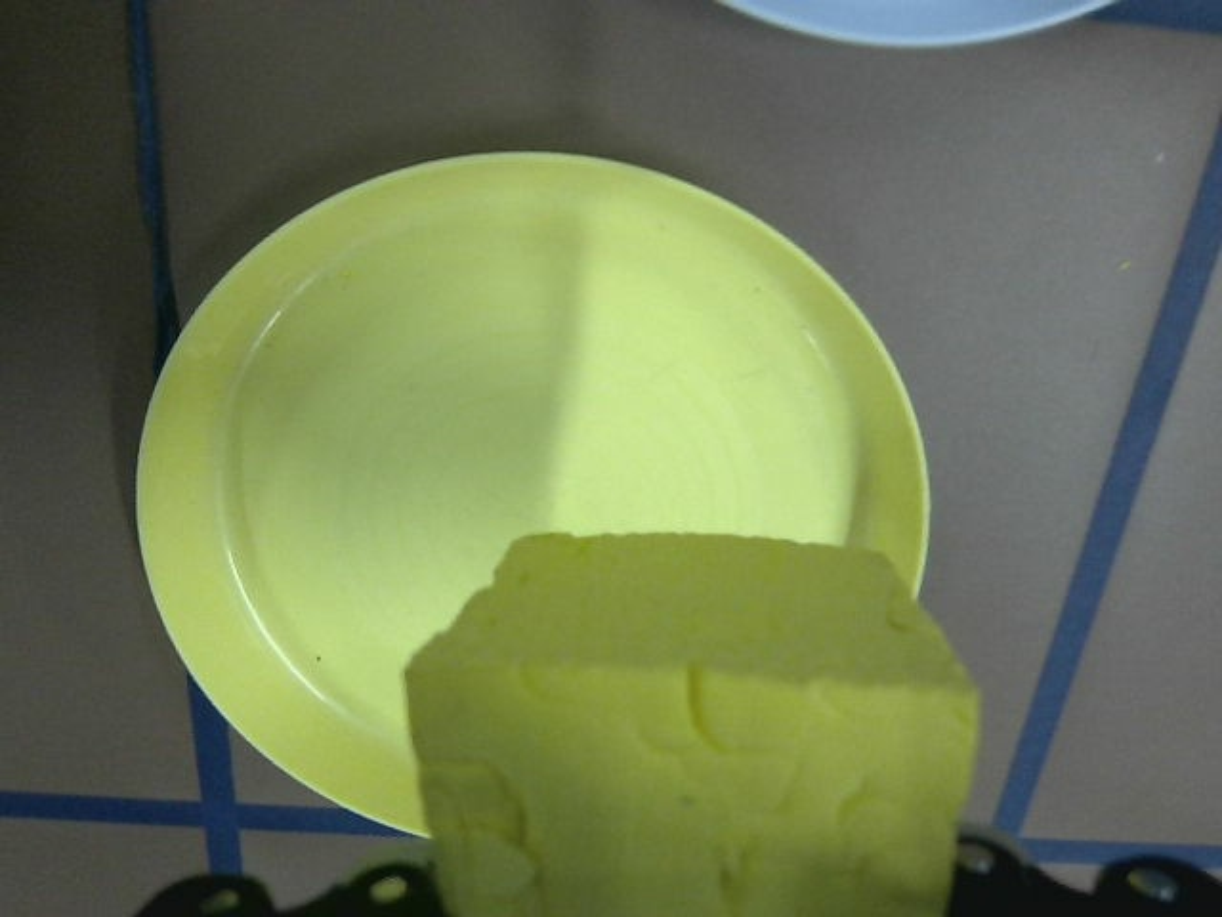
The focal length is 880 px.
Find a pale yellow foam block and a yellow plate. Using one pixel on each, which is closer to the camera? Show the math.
Pale yellow foam block: pixel (669, 725), depth ~ 9.3 cm
Yellow plate: pixel (482, 352), depth ~ 24.5 cm
Compare the depths: 9.3 < 24.5
Closer to the camera: pale yellow foam block
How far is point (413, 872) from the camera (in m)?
0.11
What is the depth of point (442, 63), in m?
0.22
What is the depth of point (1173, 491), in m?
0.27
